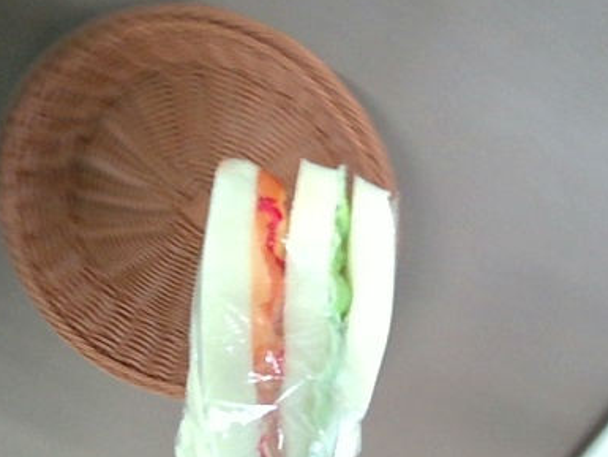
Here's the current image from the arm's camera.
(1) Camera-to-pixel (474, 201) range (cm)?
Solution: about 48.6 centimeters
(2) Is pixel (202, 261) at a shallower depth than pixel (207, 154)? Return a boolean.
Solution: true
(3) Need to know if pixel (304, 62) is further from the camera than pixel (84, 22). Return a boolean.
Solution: false
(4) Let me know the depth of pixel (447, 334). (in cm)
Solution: about 51.8 centimeters
